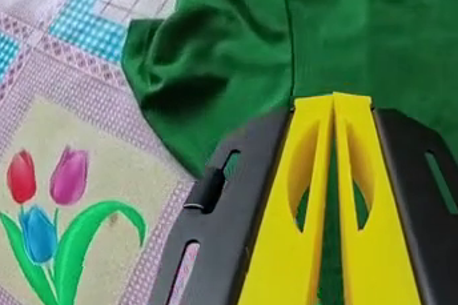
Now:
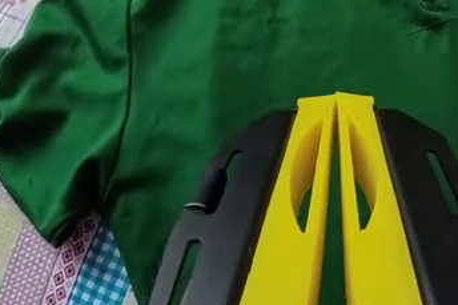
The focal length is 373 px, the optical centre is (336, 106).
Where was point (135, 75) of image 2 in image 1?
[296, 47]
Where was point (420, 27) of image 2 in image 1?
out of view
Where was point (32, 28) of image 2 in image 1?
[184, 1]
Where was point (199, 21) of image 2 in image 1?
[351, 4]
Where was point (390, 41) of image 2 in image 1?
out of view
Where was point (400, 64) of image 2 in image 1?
out of view
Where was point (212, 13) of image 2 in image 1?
out of view
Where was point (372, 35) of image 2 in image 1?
out of view
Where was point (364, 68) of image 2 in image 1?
out of view
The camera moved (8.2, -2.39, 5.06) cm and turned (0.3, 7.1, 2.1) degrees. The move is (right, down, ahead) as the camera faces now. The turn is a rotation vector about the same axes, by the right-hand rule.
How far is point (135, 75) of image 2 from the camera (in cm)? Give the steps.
In image 1: (296, 47)
Lens distortion: too large to triangulate
Depth by eye ≈ 27.1 cm
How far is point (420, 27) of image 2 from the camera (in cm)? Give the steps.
In image 1: out of view, so can't triangulate
Depth by eye ≈ 32.8 cm
